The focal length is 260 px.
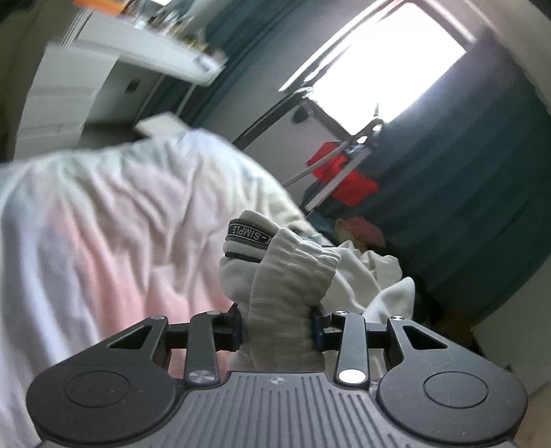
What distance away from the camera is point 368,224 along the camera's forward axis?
1481 millimetres

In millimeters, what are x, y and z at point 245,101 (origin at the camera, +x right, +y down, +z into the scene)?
(-250, -981, 1658)

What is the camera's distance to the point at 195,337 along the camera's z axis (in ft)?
0.258

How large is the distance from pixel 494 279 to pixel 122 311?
2333 millimetres

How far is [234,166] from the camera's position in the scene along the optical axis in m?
0.480

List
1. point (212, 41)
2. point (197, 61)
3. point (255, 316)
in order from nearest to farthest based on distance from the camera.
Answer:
point (255, 316) → point (197, 61) → point (212, 41)

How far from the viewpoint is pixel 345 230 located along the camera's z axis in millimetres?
1444

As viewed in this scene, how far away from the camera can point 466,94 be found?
1.154 meters

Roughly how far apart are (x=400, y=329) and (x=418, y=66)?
1977 millimetres

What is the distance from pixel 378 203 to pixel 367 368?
1.652 meters

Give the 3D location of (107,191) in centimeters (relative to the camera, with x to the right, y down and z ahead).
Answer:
(-19.3, -5.2, 23.8)

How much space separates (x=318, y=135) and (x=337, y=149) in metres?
0.507

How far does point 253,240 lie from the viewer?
0.429 ft

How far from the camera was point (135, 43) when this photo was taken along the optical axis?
0.680 meters

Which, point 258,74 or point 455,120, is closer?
point 455,120

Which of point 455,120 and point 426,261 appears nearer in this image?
point 455,120

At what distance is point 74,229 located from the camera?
0.574 ft

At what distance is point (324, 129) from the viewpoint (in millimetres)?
1608

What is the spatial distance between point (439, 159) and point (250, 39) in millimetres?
1524

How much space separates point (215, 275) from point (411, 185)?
1.551 meters

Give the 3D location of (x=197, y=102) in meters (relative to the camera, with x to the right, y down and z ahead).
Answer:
(-0.590, -0.973, 1.592)

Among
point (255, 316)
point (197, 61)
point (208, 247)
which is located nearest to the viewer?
point (255, 316)

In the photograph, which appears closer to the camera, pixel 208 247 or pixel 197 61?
pixel 208 247
